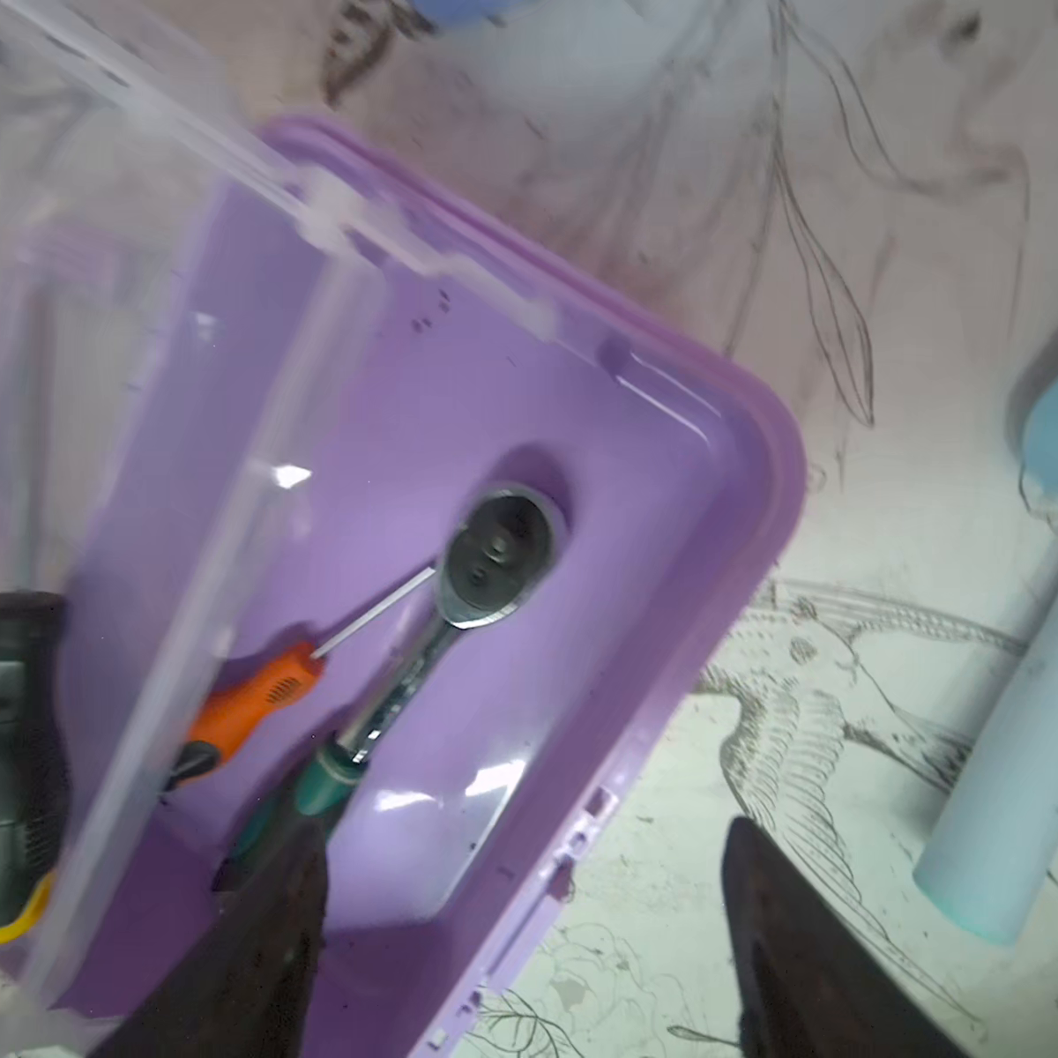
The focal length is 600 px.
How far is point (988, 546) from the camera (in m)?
0.177
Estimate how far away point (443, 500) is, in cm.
21.7
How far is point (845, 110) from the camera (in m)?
0.174
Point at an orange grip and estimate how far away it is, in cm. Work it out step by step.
Position in the image: (240, 707)
Edges: (202, 741), (312, 650)
Apparent span = √((312 − 202)² + (741 − 650)²) = 143 px
True span ≈ 5.7 cm
Depth = focal length × true span ÷ apparent span = 600 × 5.7 ÷ 143 = 23.9 cm
